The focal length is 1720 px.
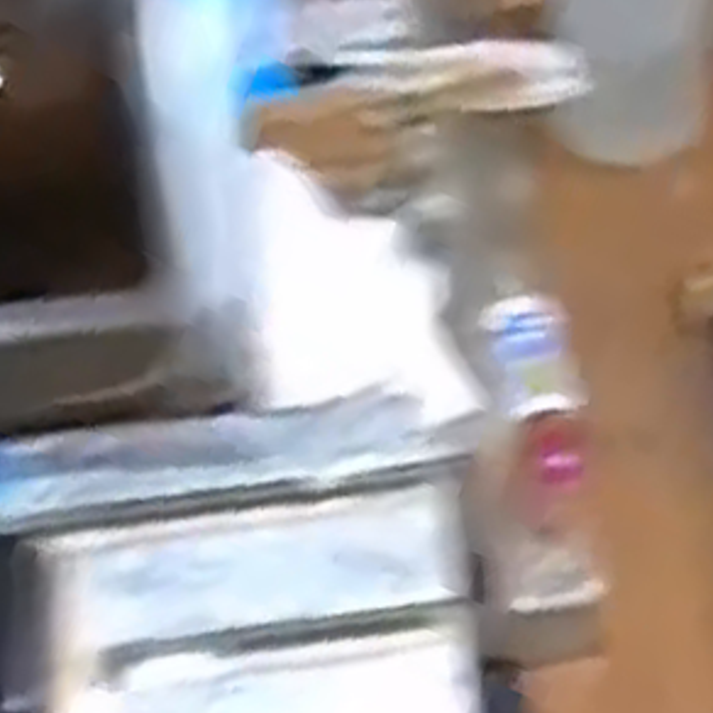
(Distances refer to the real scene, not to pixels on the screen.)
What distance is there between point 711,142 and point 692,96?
2.1cm

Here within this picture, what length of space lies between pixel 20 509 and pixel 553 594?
232mm

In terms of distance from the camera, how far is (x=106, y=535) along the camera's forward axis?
1.238 ft

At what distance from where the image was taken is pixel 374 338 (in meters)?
0.490

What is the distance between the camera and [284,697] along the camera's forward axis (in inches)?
14.02

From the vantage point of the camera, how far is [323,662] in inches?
14.19

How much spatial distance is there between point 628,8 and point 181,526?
0.361 meters

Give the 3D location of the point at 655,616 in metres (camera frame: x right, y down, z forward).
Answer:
(0.105, 0.091, 0.594)

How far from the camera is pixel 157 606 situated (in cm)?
37.2

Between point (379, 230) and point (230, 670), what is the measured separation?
189 mm

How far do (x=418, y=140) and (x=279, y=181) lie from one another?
0.203 ft

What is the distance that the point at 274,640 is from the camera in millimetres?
366

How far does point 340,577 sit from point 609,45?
354mm

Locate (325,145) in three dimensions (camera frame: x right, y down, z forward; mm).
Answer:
(-9, -64, 542)

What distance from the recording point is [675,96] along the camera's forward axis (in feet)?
2.345

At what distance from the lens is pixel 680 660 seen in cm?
58.5

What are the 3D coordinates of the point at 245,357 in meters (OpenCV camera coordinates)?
(-0.029, 0.001, 0.465)

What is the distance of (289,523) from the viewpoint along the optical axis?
1.251ft
